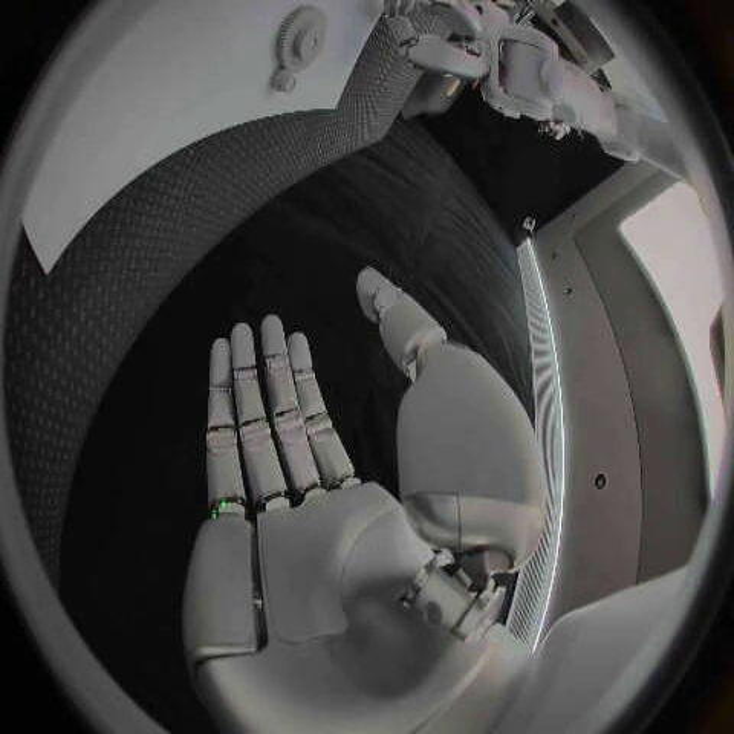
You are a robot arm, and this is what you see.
Quick one: depth of pixel (x=283, y=164)? -> Around 24.3 cm
Quick one: depth of pixel (x=295, y=175)? -> Around 29.6 cm
Quick one: depth of pixel (x=522, y=240)? -> Around 202.6 cm
Quick one: depth of pixel (x=254, y=191)? -> Around 22.8 cm
Quick one: depth of pixel (x=251, y=201)? -> Around 23.6 cm
Quick one: depth of pixel (x=517, y=240)? -> Around 205.8 cm
What distance separates pixel (x=271, y=164) from the camera? -> Around 21.9 cm
